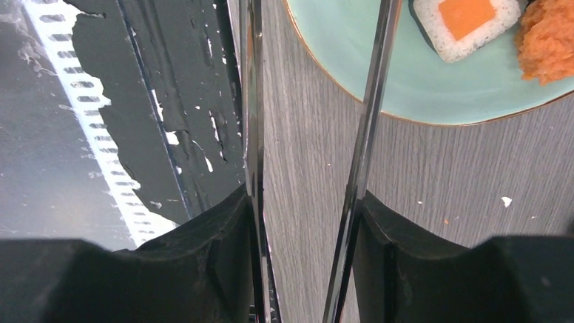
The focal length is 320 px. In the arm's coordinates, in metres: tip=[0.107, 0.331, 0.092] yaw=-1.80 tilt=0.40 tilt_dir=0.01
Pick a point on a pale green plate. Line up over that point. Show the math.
Pale green plate: at (348, 56)
Spot straight below the gripper: (316, 119)
Error right in the picture ≈ 0.019 m
Error up in the picture ≈ 0.047 m
Picture right, in the arm's axes = (cos(yaw), sin(yaw)) = (cos(-1.80), sin(-1.80)) = (-0.227, -0.974)
Picture up, in the arm's axes = (-sin(yaw), cos(yaw)) = (0.974, -0.227)
Move = error right × picture right + error up × picture up = 0.019 × (-0.227, -0.974) + 0.047 × (0.974, -0.227) = (0.041, -0.029) m
New position = tip + move = (0.107, 0.331) + (0.041, -0.029) = (0.148, 0.302) m
Distance to move = √(0.041² + (-0.029)²) = 0.050 m
Lined up before moving (within 0.02 m)? 0.050 ≥ 0.02, so no
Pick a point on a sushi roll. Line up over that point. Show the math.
Sushi roll: at (464, 10)
Spot straight below the gripper: (316, 119)
Error right in the picture ≈ 0.073 m
Error up in the picture ≈ 0.074 m
Picture right, in the arm's axes = (cos(yaw), sin(yaw)) = (cos(-1.80), sin(-1.80)) = (-0.227, -0.974)
Picture up, in the arm's axes = (-sin(yaw), cos(yaw)) = (0.974, -0.227)
Move = error right × picture right + error up × picture up = 0.073 × (-0.227, -0.974) + 0.074 × (0.974, -0.227) = (0.056, -0.088) m
New position = tip + move = (0.107, 0.331) + (0.056, -0.088) = (0.163, 0.243) m
Distance to move = √(0.056² + (-0.088)²) = 0.104 m
Lined up before moving (within 0.02 m)? 0.104 ≥ 0.02, so no
